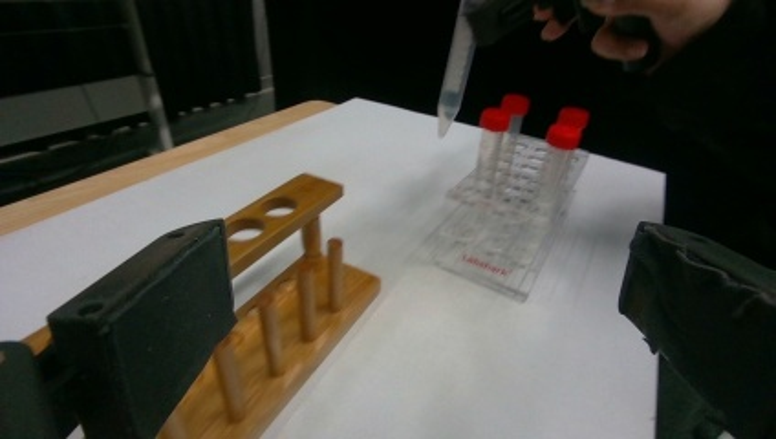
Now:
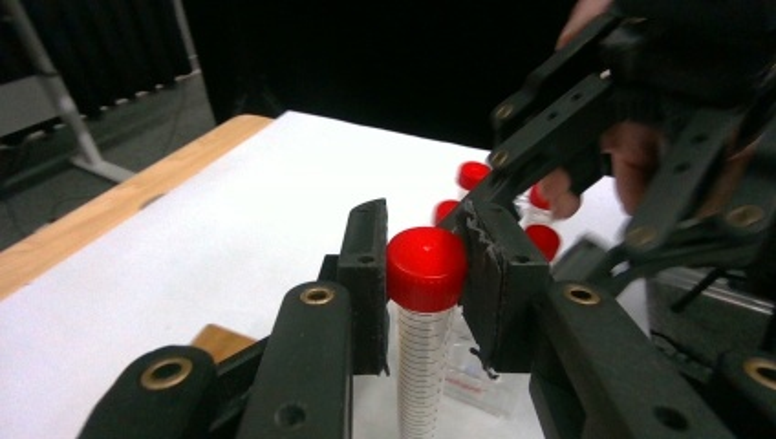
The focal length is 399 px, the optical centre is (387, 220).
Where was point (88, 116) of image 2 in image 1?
[169, 117]
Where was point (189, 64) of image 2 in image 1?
[260, 84]
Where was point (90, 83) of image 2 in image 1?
[174, 90]
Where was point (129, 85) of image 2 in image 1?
[206, 96]
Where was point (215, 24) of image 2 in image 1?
[292, 42]
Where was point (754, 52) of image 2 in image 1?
out of view
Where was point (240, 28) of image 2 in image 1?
[313, 47]
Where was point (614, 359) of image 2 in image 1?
on the gripper
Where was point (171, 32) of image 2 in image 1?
[248, 54]
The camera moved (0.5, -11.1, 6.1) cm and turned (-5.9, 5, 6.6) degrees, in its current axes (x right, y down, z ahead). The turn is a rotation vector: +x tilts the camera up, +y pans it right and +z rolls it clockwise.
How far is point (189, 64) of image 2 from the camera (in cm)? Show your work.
Match in image 1: (260, 84)
Lens distortion: small
Without the rotation = (260, 84) rotated by (5.9, -5, -6.6) degrees = (196, 50)
Parallax in y = 50 − 64 = -14 px
Pixels from centre = 50 − 220 = -170 px
Depth = (focal length × move down − pixels from centre × move ahead) ÷ parallax = (399 × (-11.1) − (-170) × 6.1) ÷ (-14) = (-4428.9 − (-1037)) ÷ (-14) = -3391.9 ÷ (-14) = 242.3 cm
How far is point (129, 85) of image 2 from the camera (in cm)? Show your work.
Match in image 1: (206, 96)
Lens distortion: small
Without the rotation = (206, 96) rotated by (5.9, -5, -6.6) degrees = (137, 68)
Parallax in y = 68 − 85 = -17 px
Pixels from centre = 68 − 220 = -152 px
Depth = (focal length × move down − pixels from centre × move ahead) ÷ parallax = (399 × (-11.1) − (-152) × 6.1) ÷ (-17) = (-4428.9 − (-927.2)) ÷ (-17) = -3501.7 ÷ (-17) = 206.0 cm
